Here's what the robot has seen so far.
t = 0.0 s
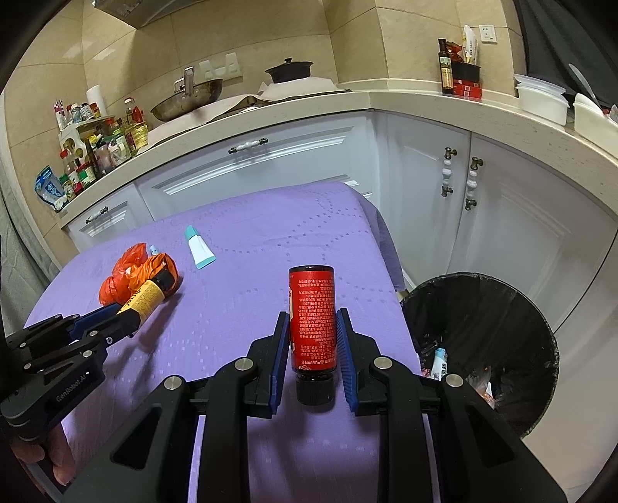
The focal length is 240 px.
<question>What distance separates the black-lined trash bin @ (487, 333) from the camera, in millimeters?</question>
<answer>307</answer>
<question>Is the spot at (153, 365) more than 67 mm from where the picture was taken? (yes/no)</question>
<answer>Yes</answer>
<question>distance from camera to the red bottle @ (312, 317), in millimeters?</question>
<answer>110</answer>
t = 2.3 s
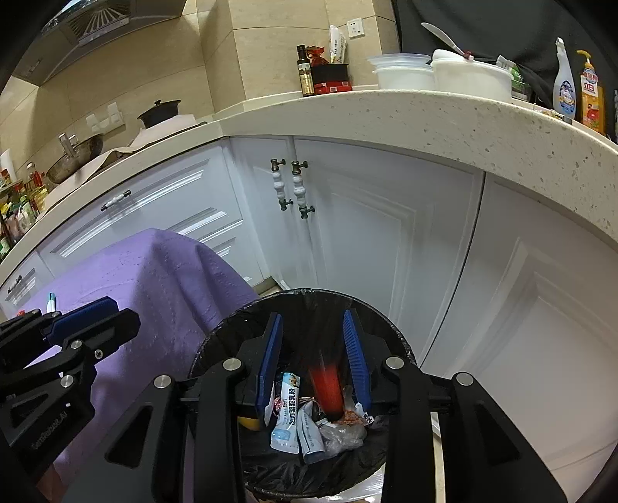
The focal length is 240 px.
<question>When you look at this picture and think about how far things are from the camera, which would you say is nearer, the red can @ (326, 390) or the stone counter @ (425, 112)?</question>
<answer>stone counter</answer>
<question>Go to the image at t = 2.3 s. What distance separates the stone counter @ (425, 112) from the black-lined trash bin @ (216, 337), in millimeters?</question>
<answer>357</answer>
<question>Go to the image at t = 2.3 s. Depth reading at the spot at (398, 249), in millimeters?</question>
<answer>323</answer>
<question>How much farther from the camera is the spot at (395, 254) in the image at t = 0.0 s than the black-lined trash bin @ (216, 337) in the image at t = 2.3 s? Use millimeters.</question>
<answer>204</answer>
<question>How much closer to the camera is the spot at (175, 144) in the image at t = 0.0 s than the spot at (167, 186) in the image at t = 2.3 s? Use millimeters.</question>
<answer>83</answer>
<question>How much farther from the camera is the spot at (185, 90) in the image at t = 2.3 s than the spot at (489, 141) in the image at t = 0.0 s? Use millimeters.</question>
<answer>564</answer>
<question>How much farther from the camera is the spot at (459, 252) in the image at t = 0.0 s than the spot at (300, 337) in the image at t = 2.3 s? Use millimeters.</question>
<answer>161</answer>
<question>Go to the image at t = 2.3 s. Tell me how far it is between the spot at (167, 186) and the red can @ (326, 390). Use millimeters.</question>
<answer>721</answer>
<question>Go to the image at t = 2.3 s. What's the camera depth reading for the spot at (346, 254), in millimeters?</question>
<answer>446</answer>
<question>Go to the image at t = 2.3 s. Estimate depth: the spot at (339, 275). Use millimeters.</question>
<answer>508</answer>
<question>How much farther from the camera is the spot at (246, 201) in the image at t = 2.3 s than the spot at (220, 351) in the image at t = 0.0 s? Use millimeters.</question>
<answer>669</answer>
